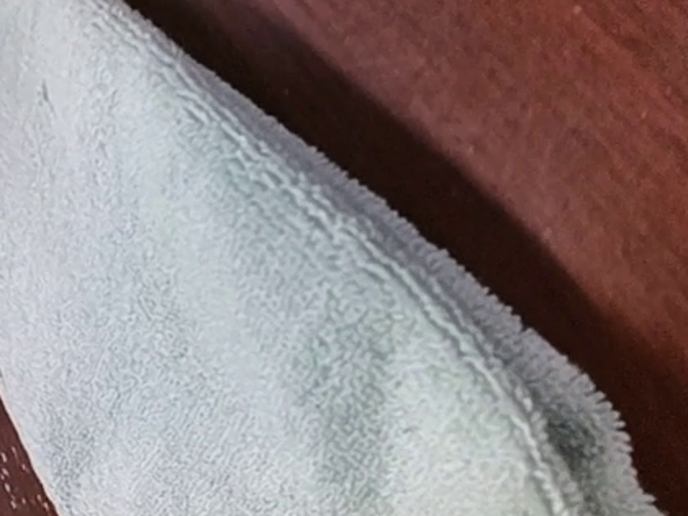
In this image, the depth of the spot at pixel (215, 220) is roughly 0.098 m.
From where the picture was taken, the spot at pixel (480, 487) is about 0.071 m away.
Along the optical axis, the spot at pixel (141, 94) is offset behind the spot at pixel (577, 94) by 0.037 m.
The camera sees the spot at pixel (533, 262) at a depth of 0.075 m.
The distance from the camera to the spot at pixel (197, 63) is 0.112 m.
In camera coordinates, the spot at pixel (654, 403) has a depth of 0.066 m.
